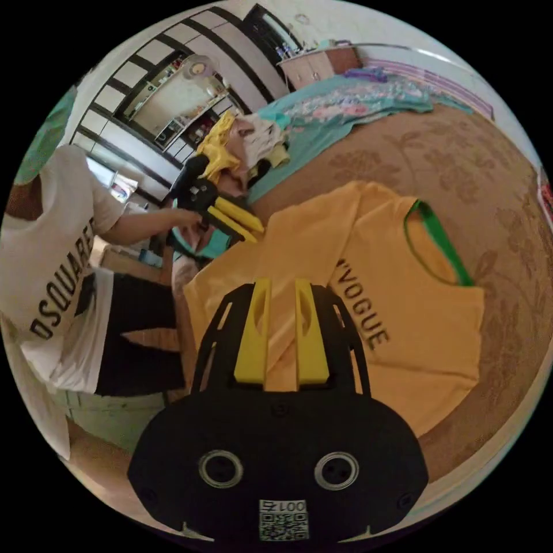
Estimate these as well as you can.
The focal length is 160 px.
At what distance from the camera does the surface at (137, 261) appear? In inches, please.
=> 73.6 inches
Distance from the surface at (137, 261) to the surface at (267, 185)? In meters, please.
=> 2.455 meters
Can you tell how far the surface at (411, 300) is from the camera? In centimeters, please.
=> 24.3 centimeters
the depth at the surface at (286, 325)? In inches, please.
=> 13.4 inches
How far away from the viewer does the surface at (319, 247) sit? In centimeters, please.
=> 35.8 centimeters
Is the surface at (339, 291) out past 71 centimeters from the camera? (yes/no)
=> no
